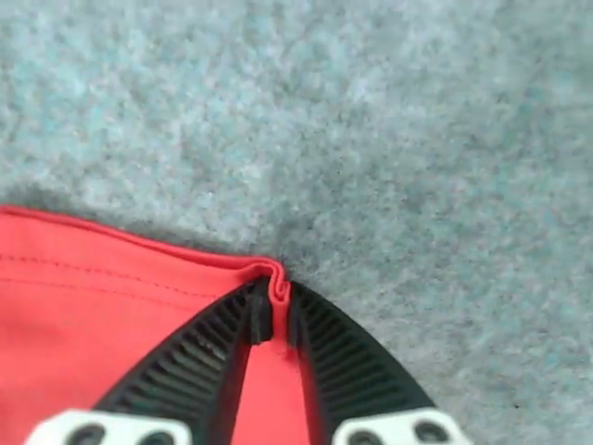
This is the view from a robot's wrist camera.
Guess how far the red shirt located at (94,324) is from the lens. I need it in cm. Looks like 12 cm.
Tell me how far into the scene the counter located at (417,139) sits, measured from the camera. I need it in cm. Approximately 10 cm.
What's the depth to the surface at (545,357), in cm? I'd say 13 cm.
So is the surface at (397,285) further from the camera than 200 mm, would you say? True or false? false
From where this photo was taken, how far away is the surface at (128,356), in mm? Looks like 126 mm.
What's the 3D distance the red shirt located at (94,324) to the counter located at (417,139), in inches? 4 in or so.
